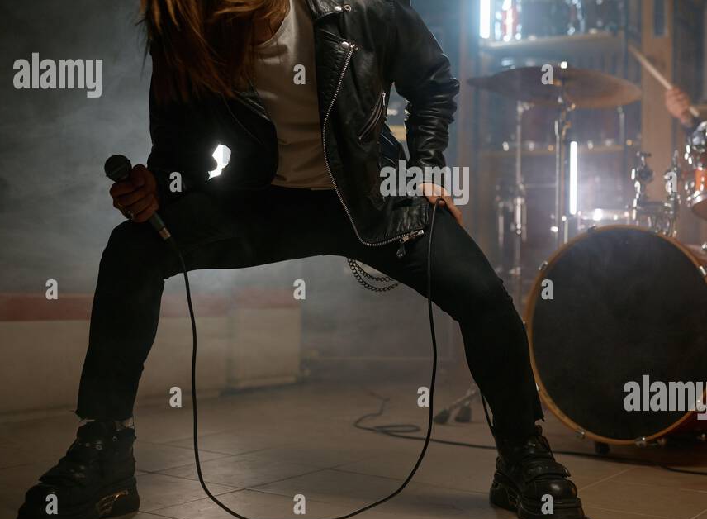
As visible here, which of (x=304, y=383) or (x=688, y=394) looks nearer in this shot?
(x=688, y=394)

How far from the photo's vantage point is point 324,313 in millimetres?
4945

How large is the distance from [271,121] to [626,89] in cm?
220

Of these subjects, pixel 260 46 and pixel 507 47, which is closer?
pixel 260 46

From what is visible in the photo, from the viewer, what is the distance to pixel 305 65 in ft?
5.56

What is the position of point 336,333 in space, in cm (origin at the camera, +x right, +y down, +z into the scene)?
(-9, 43, 498)

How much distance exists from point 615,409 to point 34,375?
1.93 meters

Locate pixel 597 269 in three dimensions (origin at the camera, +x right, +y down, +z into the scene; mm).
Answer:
(698, 28, 2381)

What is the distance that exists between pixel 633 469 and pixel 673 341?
36 cm

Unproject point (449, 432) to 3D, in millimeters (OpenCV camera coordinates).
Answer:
(315, 563, 2775)

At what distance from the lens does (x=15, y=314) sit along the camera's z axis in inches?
116

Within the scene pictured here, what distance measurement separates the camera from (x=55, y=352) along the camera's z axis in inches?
121

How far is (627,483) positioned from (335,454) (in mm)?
793

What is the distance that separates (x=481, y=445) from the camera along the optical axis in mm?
2504

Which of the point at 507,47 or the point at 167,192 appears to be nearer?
the point at 167,192

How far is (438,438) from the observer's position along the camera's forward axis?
8.69 ft

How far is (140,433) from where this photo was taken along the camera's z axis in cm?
271

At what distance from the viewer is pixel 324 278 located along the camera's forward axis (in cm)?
491

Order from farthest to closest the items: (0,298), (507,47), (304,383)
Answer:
1. (507,47)
2. (304,383)
3. (0,298)

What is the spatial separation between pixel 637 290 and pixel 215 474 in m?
1.22

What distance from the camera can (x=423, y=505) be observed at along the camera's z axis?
5.73 feet

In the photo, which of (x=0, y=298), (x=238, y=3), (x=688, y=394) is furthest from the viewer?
(x=0, y=298)

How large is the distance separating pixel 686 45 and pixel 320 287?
2432 mm
